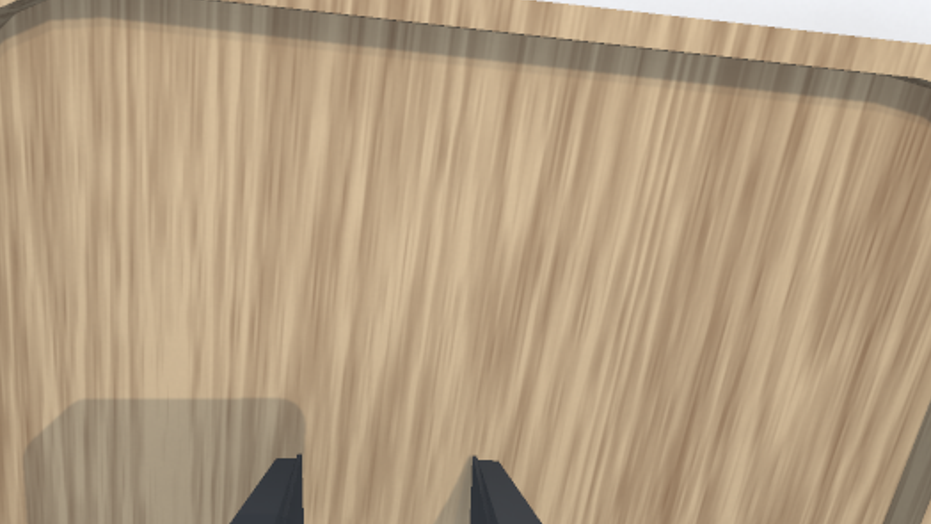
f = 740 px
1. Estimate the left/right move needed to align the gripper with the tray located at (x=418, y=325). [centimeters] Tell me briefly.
Best guess: 0.5 centimetres right.
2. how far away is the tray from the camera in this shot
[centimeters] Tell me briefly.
It's 12.4 centimetres away.
